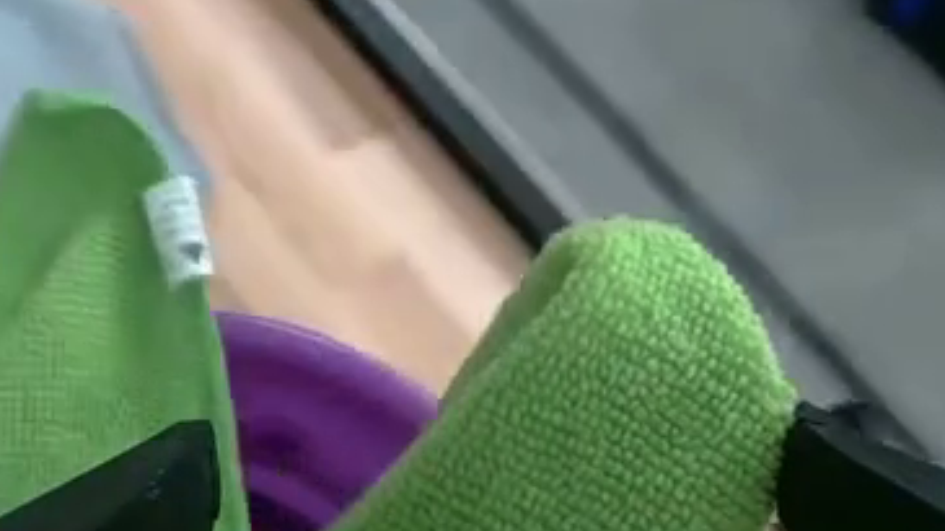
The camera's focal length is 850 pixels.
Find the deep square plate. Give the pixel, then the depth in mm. I don't see a deep square plate.
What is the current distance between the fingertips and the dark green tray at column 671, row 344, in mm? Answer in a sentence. This photo doesn't show any dark green tray.
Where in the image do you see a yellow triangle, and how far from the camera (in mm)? I can't see the yellow triangle here.
